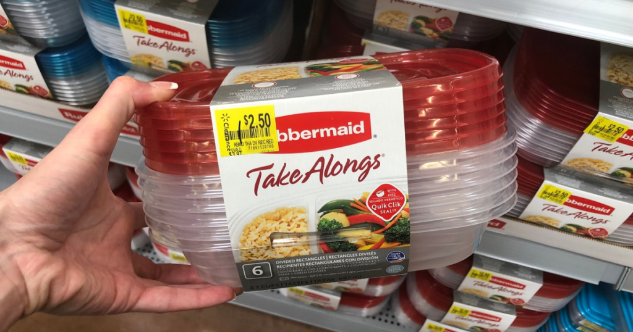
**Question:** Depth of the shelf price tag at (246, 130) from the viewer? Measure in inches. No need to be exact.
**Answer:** Approximately 10 in.

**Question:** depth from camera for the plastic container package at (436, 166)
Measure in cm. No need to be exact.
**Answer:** 29 cm, roughly.

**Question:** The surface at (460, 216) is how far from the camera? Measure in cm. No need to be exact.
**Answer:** It's 30 cm away.

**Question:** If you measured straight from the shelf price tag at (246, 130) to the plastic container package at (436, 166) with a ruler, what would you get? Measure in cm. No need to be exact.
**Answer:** 12 cm

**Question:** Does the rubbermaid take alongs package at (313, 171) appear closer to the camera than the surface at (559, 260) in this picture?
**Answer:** yes

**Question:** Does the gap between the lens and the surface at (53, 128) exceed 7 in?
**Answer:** yes

